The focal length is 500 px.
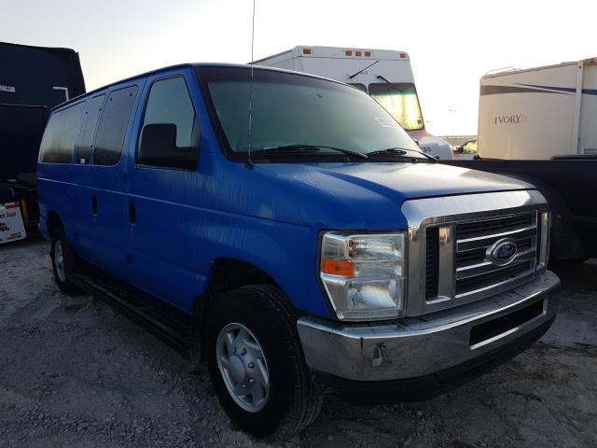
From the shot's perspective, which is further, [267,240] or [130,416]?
[130,416]

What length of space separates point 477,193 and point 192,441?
6.60ft

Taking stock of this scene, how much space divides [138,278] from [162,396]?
2.98ft

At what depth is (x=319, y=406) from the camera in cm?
246

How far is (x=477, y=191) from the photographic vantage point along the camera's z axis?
2.53 m

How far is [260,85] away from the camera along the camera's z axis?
130 inches

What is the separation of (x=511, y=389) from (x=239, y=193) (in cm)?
218

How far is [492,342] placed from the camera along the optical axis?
97.3 inches

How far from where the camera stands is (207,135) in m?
2.88

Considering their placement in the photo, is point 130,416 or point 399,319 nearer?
point 399,319

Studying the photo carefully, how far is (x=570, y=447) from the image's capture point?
104 inches

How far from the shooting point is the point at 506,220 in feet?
8.58

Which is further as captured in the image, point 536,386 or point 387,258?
point 536,386

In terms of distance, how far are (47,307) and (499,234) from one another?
441 cm

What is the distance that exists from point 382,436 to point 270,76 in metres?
2.39

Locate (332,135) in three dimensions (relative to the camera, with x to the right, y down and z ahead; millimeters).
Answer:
(221, -573, 3248)

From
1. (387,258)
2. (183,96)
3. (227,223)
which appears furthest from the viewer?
(183,96)

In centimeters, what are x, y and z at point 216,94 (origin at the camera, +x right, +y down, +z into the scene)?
(-50, -79, 306)

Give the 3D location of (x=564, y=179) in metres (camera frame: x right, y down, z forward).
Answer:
(2.49, -0.41, 4.67)

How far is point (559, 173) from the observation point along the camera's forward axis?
467cm

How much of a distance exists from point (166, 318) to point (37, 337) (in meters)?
1.55

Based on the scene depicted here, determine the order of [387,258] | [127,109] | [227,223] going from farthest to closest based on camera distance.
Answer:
[127,109], [227,223], [387,258]

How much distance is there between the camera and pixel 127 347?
157 inches
